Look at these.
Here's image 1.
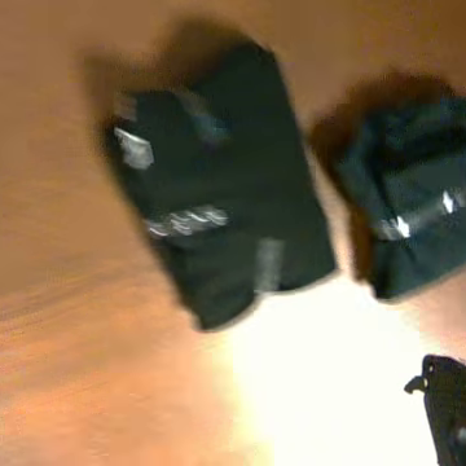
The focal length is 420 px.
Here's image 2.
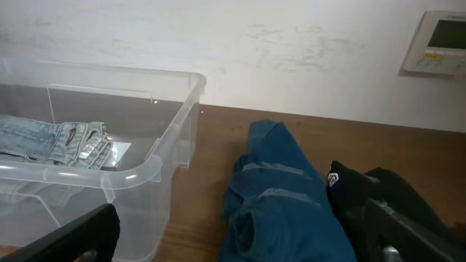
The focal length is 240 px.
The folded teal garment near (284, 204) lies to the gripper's right.
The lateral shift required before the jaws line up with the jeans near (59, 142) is 10 inches left.
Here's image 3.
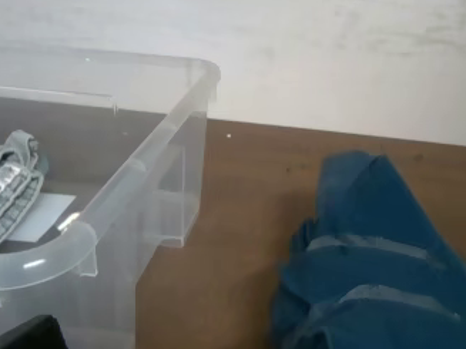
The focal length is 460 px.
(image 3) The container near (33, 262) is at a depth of 7 inches.
